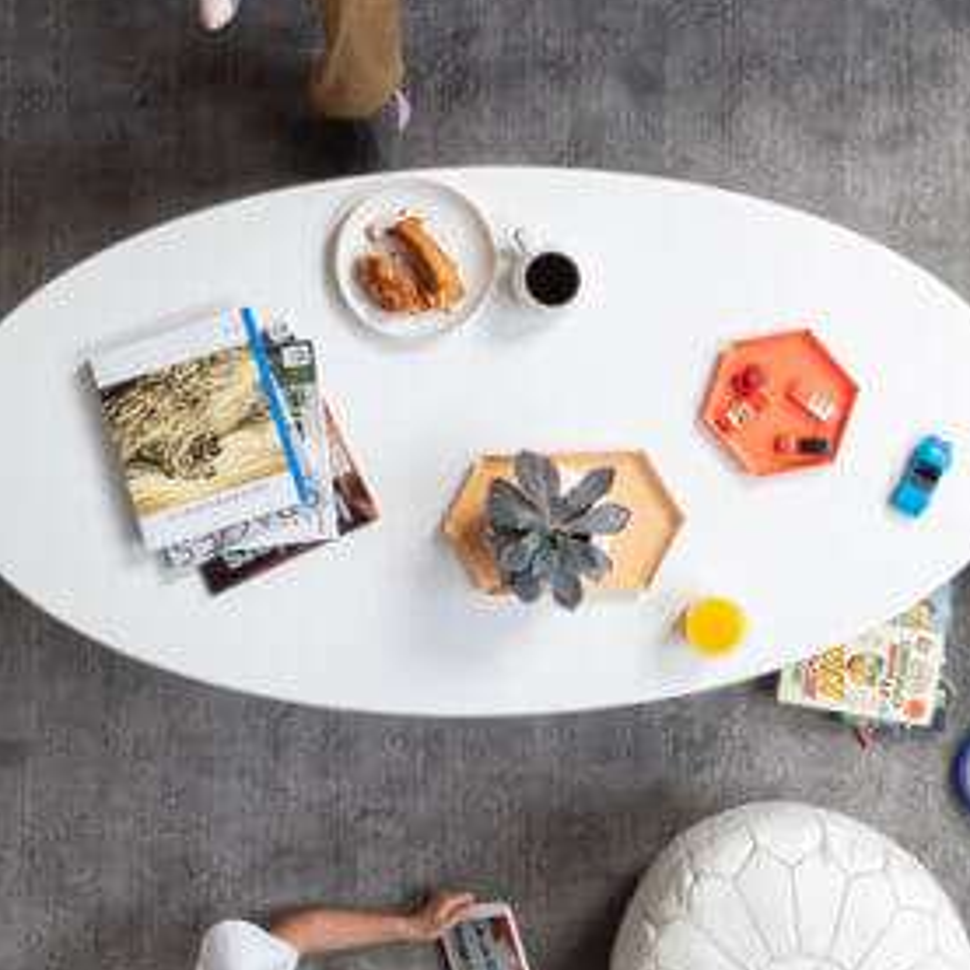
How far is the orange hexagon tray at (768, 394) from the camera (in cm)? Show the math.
Edges: (700, 403), (856, 403)
Actual size ≈ 17.6 cm
Apparent size = 856 − 700 = 156 px
Focal length ≈ 2230 px
Distance from the camera = focal length × actual size / apparent size = 2230 × 17.6 / 156 = 251.6 cm
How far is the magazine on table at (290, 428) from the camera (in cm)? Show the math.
Edges: (284, 328), (183, 570)
Actual size ≈ 29.1 cm
Apparent size = √((284 − 183)² + (570 − 328)²) = 262 px
Distance from the camera = focal length × actual size / apparent size = 2230 × 29.1 / 262 = 247.7 cm
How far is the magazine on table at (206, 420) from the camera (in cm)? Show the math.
Edges: (189, 318), (189, 563)
Actual size ≈ 27.0 cm
Apparent size = 563 − 318 = 245 px
Distance from the camera = focal length × actual size / apparent size = 2230 × 27.0 / 245 = 245.8 cm
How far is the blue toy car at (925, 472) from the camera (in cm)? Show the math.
Edges: (943, 436), (901, 518)
Actual size ≈ 10.5 cm
Apparent size = √((943 − 901)² + (518 − 436)²) = 92 px
Distance from the camera = focal length × actual size / apparent size = 2230 × 10.5 / 92 = 254.5 cm
